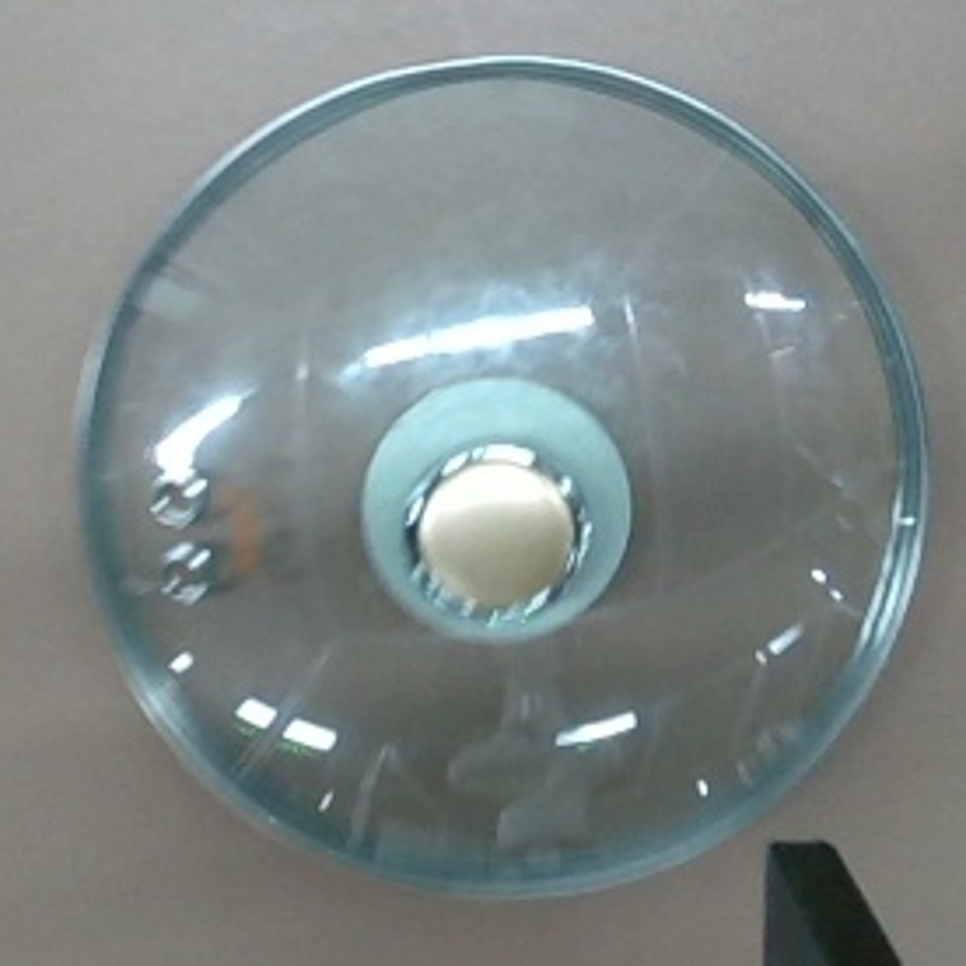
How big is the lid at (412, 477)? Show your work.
Real span ≈ 23.9 cm
Endpoints: (82, 477), (922, 477)
Apparent span = 922 - 82 = 840 px
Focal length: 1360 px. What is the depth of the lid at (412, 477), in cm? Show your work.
Depth = focal length * real span / apparent span = 1360 * 23.9 / 840 = 38.7 cm
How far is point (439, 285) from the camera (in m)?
0.383
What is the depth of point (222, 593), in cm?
39.3
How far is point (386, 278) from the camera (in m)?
0.383
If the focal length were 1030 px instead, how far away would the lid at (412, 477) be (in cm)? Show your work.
Depth = focal length * real span / apparent span = 1030 * 23.9 / 840 = 29.3 cm
